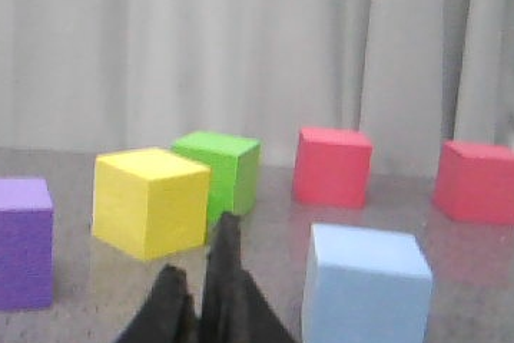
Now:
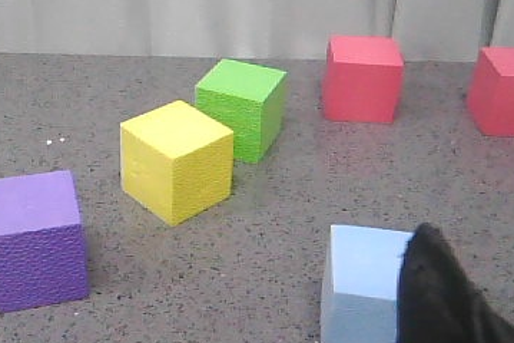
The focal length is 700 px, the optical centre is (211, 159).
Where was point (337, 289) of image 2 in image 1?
[322, 262]
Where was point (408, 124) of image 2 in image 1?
[379, 209]
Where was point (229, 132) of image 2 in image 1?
[206, 170]
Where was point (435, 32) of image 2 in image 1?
[398, 143]
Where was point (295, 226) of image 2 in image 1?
[272, 268]
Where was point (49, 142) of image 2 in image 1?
hidden
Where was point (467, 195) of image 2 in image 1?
[443, 257]
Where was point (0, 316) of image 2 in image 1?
out of view
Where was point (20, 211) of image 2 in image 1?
out of view
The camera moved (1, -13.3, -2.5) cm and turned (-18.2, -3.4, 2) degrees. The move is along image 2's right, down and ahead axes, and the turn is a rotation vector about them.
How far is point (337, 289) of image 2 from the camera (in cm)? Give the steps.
In image 1: (322, 262)
Lens distortion: small
Without the rotation = (322, 262) rotated by (18.2, 3.4, -2) degrees = (366, 33)
Disparity in y = 33 - 289 = -256 px
Pixels from centre = 33 - 159 = -126 px
Depth = (focal length · move down - pixels from centre · move ahead) / disparity = (700 · (-13.3) - (-126) · (-2.5)) / (-256) = (-9310 - 315) / (-256) = -9625 / (-256) = 37.6 cm
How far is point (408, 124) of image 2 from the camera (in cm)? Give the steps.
In image 1: (379, 209)
Lens distortion: small
Without the rotation = (379, 209) rotated by (18.2, 3.4, -2) degrees = (427, -25)
Disparity in y = -25 - 124 = -149 px
Pixels from centre = -25 - 159 = -184 px
Depth = (focal length · move down - pixels from centre · move ahead) / disparity = (700 · (-13.3) - (-184) · (-2.5)) / (-149) = (-9310 - 460) / (-149) = -9770 / (-149) = 65.6 cm
